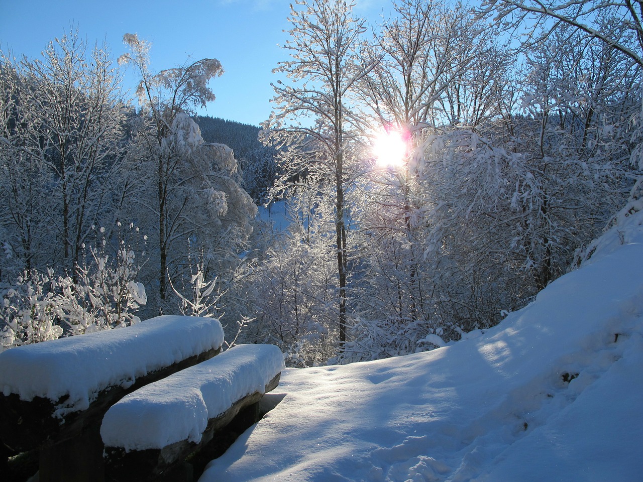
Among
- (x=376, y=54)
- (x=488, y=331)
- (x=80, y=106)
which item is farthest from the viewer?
(x=80, y=106)

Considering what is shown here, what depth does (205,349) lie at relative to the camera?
3445mm

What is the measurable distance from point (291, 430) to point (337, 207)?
8916mm

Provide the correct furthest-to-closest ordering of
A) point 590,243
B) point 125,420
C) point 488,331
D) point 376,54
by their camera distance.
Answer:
1. point 376,54
2. point 590,243
3. point 488,331
4. point 125,420

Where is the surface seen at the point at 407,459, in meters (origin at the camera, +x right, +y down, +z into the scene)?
(0.51, 1.29, 2.25)

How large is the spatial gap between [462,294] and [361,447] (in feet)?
20.2

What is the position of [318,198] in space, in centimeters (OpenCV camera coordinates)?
(-14, -218, 1953)

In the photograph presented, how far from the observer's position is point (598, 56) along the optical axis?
27.8 feet

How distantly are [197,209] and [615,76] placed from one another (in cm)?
1403

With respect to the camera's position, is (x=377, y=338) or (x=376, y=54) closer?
(x=377, y=338)

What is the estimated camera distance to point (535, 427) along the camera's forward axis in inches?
90.0

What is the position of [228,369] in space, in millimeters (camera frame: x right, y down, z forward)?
(-711, 988, 2918)

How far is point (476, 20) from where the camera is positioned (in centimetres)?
684

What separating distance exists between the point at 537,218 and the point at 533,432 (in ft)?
16.9

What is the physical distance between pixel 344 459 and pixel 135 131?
15569mm

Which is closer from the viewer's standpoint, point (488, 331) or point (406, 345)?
point (488, 331)

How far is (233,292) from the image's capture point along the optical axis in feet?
49.6

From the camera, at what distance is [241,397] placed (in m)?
2.93

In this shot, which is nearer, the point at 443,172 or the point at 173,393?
the point at 173,393

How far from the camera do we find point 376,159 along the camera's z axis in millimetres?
11289

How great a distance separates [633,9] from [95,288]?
933 cm

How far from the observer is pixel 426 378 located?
10.5 feet

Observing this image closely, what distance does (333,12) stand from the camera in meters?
10.3
